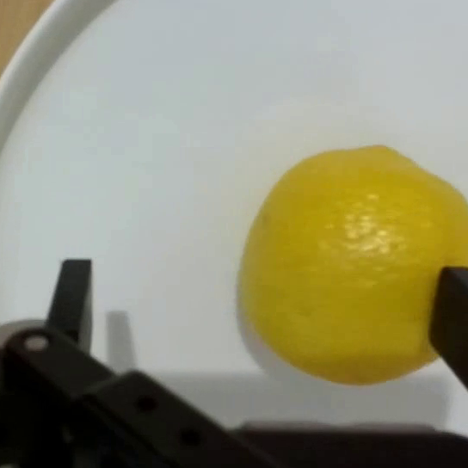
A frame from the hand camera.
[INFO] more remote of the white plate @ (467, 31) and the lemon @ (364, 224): the white plate
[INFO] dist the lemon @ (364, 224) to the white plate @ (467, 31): 7.5 cm
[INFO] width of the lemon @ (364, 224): 5.2 cm
